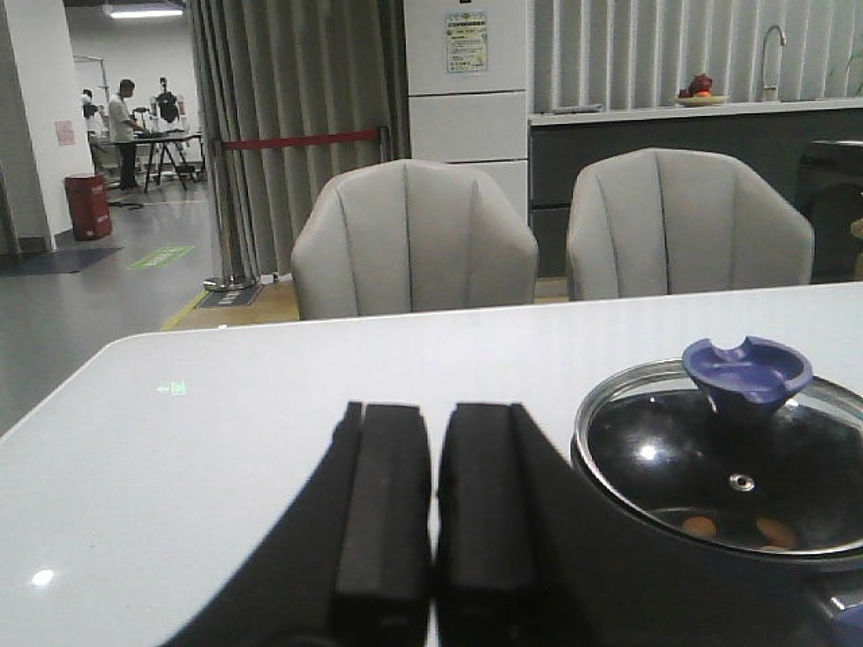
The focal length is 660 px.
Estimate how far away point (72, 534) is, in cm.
45.6
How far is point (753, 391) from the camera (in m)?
0.317
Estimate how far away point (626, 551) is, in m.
0.080
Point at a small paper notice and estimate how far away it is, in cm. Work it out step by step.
Pixel: (465, 26)
Edges: (447, 41), (487, 41)
Apparent size = 487 - 447 = 40 px
Actual size: about 18.5 cm
Distance from the camera = focal length * actual size / apparent size = 660 * 18.5 / 40 = 305.2 cm
